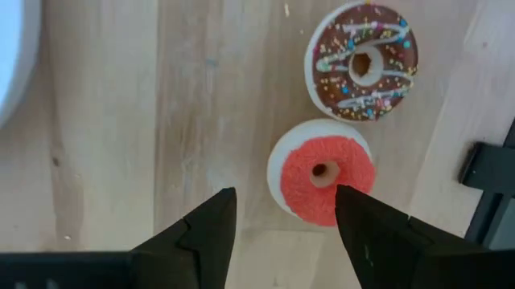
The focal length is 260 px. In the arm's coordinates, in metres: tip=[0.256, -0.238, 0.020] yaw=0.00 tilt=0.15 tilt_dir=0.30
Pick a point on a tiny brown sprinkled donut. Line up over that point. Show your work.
Tiny brown sprinkled donut: pixel (366, 63)
Spot straight below the gripper: (278, 182)
Gap right in the image ≈ 0.041 m
Gap up in the image ≈ 0.052 m
Image right, in the arm's axes = (cos(yaw), sin(yaw)) = (cos(0.00), sin(0.00)) = (1.000, 0.000)
Image up, in the arm's axes = (-sin(yaw), cos(yaw)) = (0.000, 1.000)
Move = gap right × image right + gap up × image up = 0.041 × (1.000, 0.000) + 0.052 × (0.000, 1.000) = (0.041, 0.052) m
Target = tip + move = (0.256, -0.238) + (0.041, 0.052) = (0.297, -0.186) m
Length of the move = √(0.041² + 0.052²) = 0.066 m
Lined up before moving (within 0.02 m)? 0.066 ≥ 0.02, so no
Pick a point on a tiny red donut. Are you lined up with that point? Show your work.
Tiny red donut: pixel (322, 170)
Spot straight below the gripper: (278, 182)
Gap right in the image ≈ 0.022 m
Gap up in the image ≈ 0.002 m
Image right, in the arm's axes = (cos(yaw), sin(yaw)) = (cos(0.00), sin(0.00)) = (1.000, 0.000)
Image up, in the arm's axes = (-sin(yaw), cos(yaw)) = (0.000, 1.000)
Move = gap right × image right + gap up × image up = 0.022 × (1.000, 0.000) + 0.002 × (0.000, 1.000) = (0.022, 0.002) m
Target = tip + move = (0.256, -0.238) + (0.022, 0.002) = (0.278, -0.236) m
Length of the move = √(0.022² + 0.002²) = 0.022 m
Lined up (within 0.02 m)? 0.022 ≥ 0.02, so no
